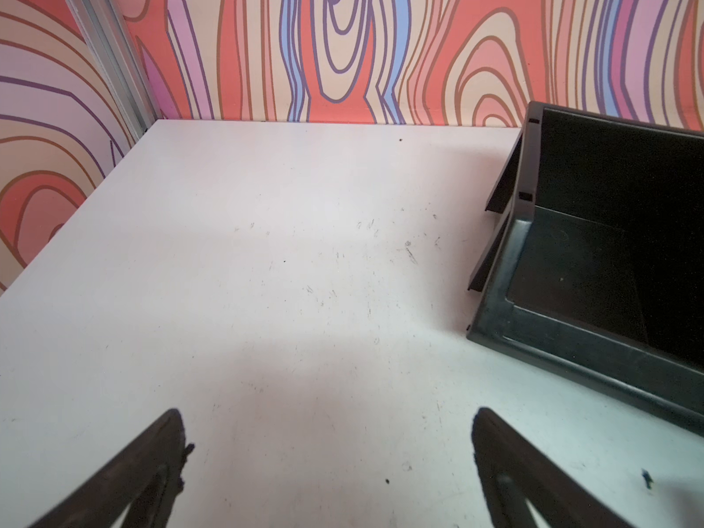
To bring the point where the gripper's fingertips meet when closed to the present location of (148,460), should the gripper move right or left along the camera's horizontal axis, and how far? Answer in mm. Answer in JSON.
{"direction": "left", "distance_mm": 45}

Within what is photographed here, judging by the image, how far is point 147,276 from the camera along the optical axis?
21.8 cm

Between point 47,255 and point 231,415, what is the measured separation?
216 mm

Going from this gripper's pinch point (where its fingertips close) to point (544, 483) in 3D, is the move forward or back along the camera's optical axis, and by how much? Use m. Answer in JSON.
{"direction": "back", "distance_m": 0.026}

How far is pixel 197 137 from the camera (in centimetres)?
35.0

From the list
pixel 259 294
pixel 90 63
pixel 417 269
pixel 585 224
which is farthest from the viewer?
pixel 90 63

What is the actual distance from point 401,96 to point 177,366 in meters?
0.39

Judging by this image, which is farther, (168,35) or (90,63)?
(168,35)

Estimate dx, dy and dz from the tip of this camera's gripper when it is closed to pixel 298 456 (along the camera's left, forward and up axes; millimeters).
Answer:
(20, 57, -45)

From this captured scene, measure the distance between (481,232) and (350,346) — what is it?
0.15 meters

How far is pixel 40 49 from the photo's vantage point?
24.6cm

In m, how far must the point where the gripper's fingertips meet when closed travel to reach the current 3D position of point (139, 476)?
0.05

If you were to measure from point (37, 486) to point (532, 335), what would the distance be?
26.7cm

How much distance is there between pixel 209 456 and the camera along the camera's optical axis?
5.89 inches

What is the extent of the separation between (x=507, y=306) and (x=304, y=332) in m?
0.12

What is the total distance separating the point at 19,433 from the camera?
0.15 meters

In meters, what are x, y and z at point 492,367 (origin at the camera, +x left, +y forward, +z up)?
(-0.083, 0.188, -0.058)

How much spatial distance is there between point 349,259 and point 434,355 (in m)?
0.09

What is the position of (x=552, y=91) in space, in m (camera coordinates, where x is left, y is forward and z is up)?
(-0.251, 0.395, 0.204)

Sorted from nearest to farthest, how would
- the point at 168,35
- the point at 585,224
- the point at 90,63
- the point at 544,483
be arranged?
the point at 544,483, the point at 585,224, the point at 90,63, the point at 168,35

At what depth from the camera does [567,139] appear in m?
0.23

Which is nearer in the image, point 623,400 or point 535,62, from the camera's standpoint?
point 623,400

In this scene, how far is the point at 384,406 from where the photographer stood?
17.1 cm

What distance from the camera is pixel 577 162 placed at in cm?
24.1

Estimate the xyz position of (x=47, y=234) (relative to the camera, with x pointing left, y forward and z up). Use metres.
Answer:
(0.295, 0.260, 0.027)

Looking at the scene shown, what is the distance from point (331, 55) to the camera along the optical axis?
0.36 metres

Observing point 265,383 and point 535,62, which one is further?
point 535,62
